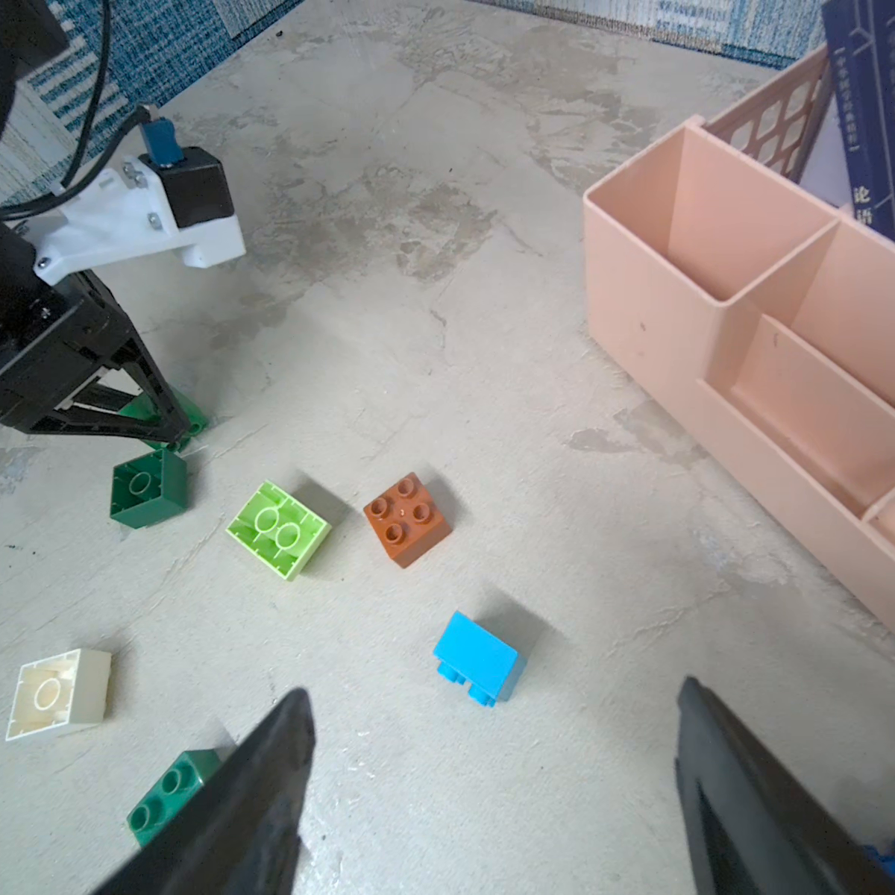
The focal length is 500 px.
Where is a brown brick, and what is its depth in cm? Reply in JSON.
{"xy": [406, 519], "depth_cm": 25.2}
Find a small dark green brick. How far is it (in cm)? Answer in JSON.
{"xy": [148, 489], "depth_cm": 28.4}
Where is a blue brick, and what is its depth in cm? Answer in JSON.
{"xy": [476, 658], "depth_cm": 20.5}
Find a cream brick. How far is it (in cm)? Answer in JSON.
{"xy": [57, 694], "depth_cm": 24.6}
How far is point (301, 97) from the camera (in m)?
0.485
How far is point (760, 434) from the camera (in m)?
0.211
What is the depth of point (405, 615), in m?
0.250
